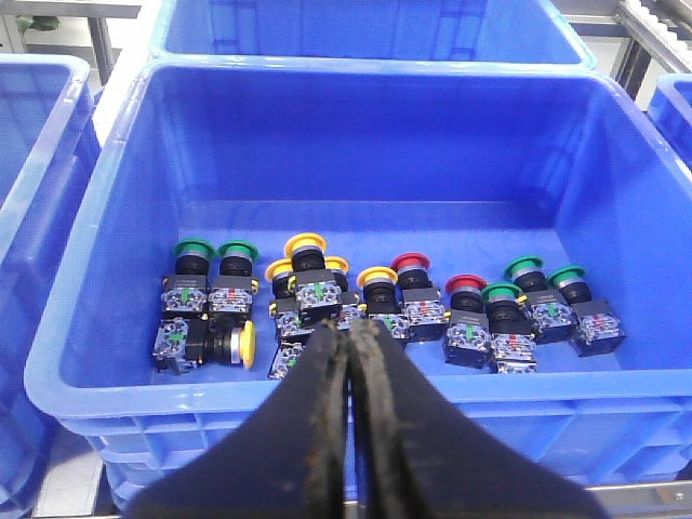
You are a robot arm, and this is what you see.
the depth at the blue box at (368, 151)? A rough figure will do. 54 centimeters from the camera.
what is distance of the surface at (452, 187) to the camera
A rough figure will do. That's 58 centimeters.
How far from the camera would you say the surface at (587, 249) is? A rough figure will do. Roughly 52 centimeters from the viewpoint.
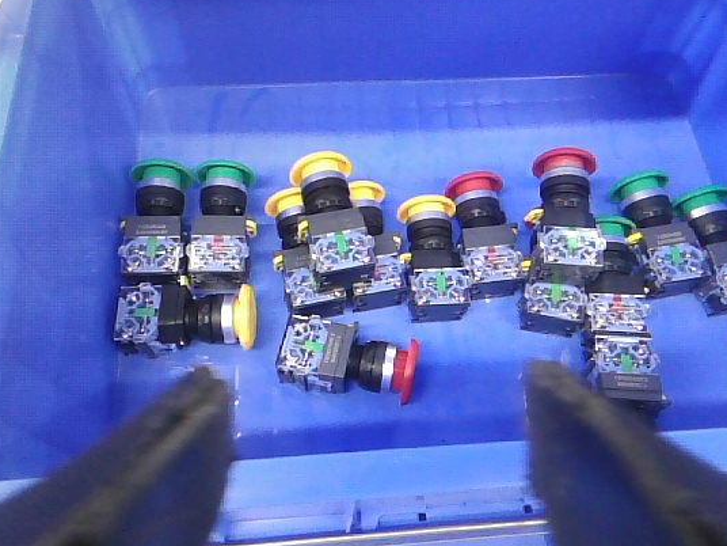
the depth at the surface at (555, 533)? A rough figure will do. 11 centimeters from the camera.
what is distance of the blue crate at (60, 409) to the camera
A rough figure will do. That's 31 centimeters.
How far from the camera would you say the surface at (474, 359) is? A rough figure will do. Roughly 41 centimeters from the viewpoint.
